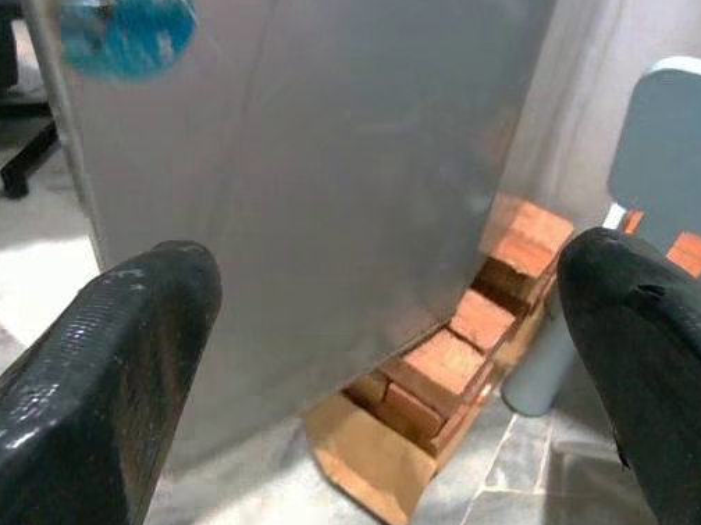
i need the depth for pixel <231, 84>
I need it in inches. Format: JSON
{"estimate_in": 12.5}
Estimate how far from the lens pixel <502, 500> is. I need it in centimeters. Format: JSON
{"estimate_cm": 83.1}
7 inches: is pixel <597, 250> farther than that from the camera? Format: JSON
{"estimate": false}
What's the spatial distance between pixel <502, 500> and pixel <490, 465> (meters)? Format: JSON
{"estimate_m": 0.053}
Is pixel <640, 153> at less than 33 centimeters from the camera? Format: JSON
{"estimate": false}
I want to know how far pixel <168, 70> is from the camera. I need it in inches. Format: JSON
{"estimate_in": 11.2}
